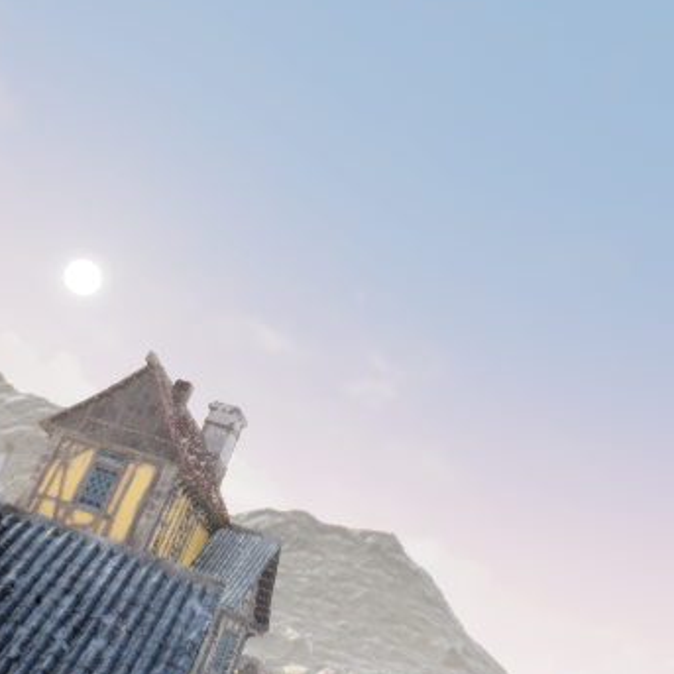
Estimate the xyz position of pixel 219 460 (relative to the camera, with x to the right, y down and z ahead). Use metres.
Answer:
(-4.87, 5.35, 25.30)

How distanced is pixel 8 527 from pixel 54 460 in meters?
11.4

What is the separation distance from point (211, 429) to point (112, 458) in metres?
7.92

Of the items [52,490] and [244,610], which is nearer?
[52,490]

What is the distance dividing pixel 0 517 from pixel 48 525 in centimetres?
60

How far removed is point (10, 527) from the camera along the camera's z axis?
7.77m

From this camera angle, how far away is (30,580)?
23.2ft

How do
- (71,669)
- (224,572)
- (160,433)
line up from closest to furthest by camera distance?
(71,669)
(160,433)
(224,572)

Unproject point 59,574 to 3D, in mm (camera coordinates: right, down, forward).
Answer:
(-3354, 2945, 7300)

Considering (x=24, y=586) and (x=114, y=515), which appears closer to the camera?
(x=24, y=586)

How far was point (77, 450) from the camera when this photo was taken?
18.4 meters

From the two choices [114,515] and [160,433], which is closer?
[114,515]

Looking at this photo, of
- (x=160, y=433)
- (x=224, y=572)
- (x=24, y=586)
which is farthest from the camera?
(x=224, y=572)

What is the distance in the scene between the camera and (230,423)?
26090 mm

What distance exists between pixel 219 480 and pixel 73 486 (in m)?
8.60

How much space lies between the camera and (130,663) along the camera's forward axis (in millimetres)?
6529

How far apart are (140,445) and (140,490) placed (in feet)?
4.80

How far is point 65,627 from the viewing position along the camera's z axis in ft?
22.1

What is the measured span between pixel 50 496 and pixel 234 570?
687 centimetres

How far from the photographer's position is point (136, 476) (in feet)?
58.8

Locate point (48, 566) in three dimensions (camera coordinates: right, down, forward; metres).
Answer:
(-3.52, 2.87, 7.36)

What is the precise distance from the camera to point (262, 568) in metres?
21.3

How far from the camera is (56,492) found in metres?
17.7
